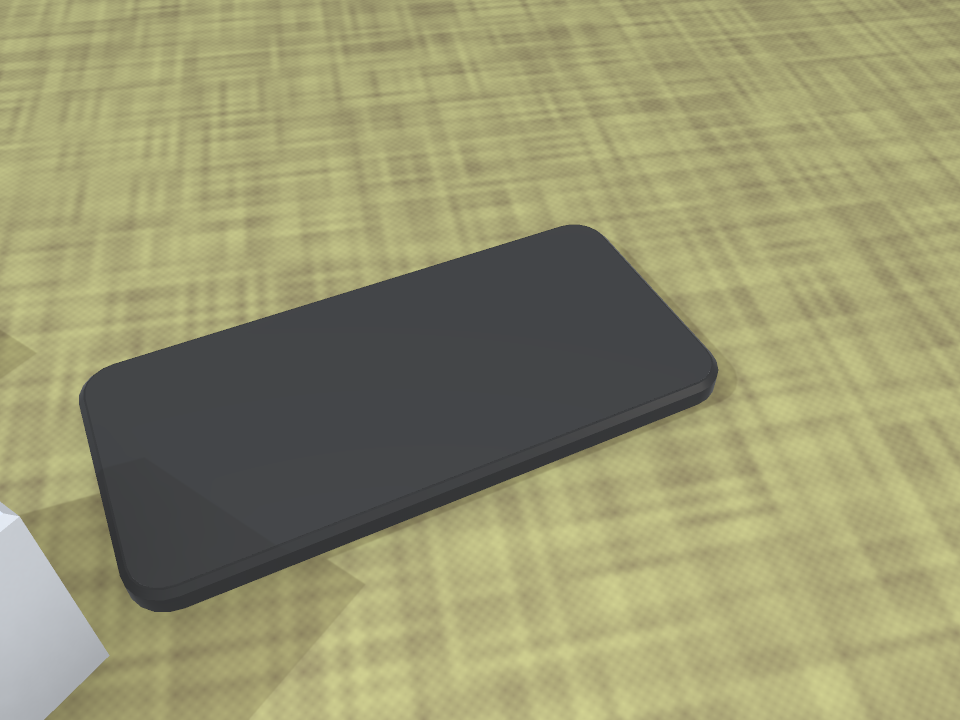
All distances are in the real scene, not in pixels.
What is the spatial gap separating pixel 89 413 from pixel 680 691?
0.488 feet

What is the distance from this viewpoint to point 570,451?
21.7cm

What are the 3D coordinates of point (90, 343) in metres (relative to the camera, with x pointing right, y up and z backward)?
(-0.106, 0.004, -0.246)

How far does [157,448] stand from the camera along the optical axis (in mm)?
211

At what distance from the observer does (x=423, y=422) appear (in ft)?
0.71

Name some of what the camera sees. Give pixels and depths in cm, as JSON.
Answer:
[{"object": "phone", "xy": [376, 409], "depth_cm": 21.9}]

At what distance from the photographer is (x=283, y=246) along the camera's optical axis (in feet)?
0.90

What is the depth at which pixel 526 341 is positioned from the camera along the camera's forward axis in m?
0.23

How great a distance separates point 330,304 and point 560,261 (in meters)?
0.07

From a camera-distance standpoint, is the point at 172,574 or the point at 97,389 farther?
the point at 97,389

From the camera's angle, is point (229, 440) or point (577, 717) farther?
point (229, 440)

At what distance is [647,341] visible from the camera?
9.28 inches

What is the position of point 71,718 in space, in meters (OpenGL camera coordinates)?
(-0.079, -0.070, -0.176)

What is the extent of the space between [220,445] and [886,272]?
0.639ft

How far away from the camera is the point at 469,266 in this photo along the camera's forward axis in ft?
0.84

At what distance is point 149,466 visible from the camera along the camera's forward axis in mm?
207

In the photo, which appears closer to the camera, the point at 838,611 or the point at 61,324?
the point at 838,611

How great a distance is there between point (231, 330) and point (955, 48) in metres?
0.31
